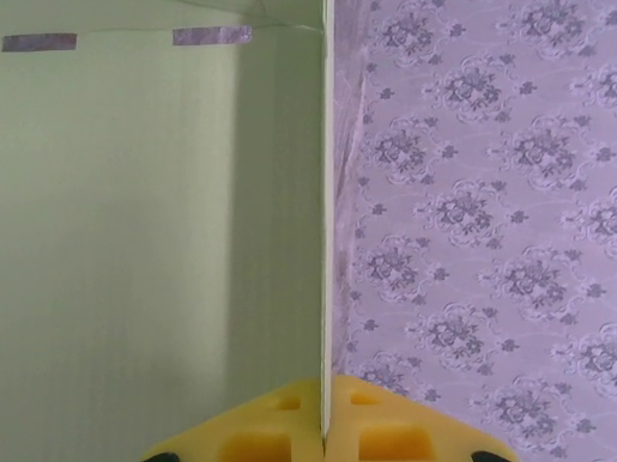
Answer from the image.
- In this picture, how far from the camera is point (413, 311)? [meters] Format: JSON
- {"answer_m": 0.452}
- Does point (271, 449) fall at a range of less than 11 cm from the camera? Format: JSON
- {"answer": true}
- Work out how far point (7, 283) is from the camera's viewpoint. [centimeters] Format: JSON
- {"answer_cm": 15.1}
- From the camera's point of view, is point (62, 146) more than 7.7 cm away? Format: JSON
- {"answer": true}
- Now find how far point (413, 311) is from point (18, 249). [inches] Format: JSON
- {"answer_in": 14.4}
